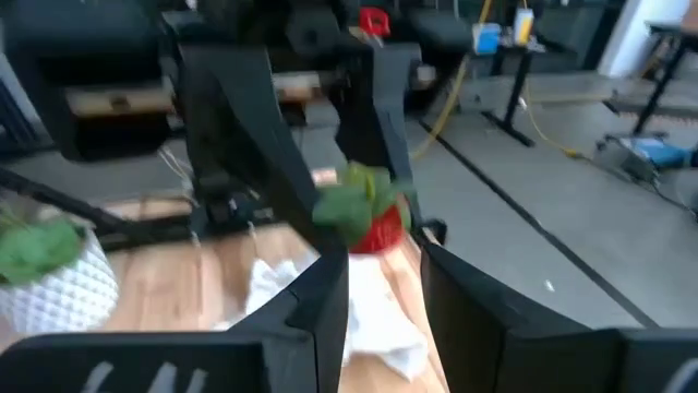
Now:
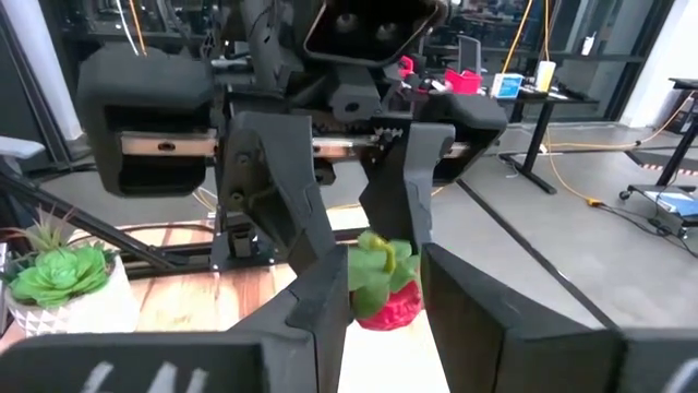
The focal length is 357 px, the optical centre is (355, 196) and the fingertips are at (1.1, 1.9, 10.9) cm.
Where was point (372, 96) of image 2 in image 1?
[329, 22]
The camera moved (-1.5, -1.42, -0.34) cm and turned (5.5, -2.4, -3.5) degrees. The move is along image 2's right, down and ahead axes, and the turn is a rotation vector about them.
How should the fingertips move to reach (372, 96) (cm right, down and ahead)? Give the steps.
In image 1: (329, 22)
Lens distortion: small
Corrected for the turn = (329, 22) rotated by (-5.5, 2.4, 3.5) degrees = (354, 62)
Parallax in y = 62 - 96 = -34 px
Pixels from centre = 62 - 196 = -134 px
Depth = (focal length * move down - pixels from centre * move ahead) / parallax = (357 * (-1.42) - (-134) * (-0.34)) / (-34) = (-506.94 - 45.56) / (-34) = -552.5 / (-34) = 16.2 cm
Right of the camera = (x - centre x) * depth / focal length = (372 - 355) * 16.2 / 357 = 0.8 cm
Down from the camera = (y - centre y) * depth / focal length = (96 - 196) * 16.2 / 357 = -4.5 cm
From the fingertips = (right, down, depth) - fingertips = (0.8, -4.5, 16.2) - (1.1, 1.9, 10.9) = (-0.3, -6.4, 5.3) cm
If I closed now, would that point be between the fingertips? no
